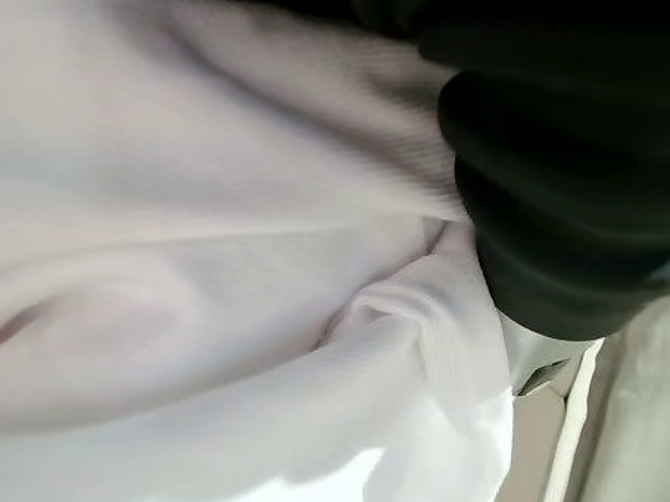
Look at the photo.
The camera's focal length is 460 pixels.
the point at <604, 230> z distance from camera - 6.5 centimeters
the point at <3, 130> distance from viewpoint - 8.7 centimeters
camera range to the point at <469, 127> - 7.3 centimeters
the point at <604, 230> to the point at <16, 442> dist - 10.1 centimeters
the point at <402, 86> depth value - 7.9 centimeters
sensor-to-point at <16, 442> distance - 7.7 centimeters
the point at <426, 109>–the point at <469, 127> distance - 0.9 centimeters
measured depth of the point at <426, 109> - 7.9 centimeters
